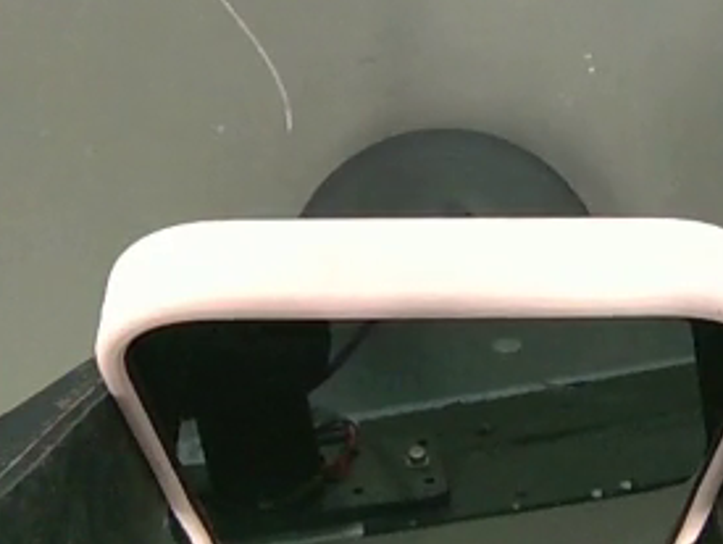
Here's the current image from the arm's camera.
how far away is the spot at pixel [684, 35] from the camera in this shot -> About 0.365m
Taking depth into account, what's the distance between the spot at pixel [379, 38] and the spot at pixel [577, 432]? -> About 0.288m
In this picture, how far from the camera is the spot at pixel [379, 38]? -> About 0.388m
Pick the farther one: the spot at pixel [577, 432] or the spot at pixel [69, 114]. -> The spot at pixel [69, 114]
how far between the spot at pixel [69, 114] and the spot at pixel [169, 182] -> About 0.051m
